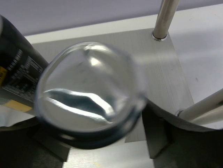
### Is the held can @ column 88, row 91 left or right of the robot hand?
I'd say left.

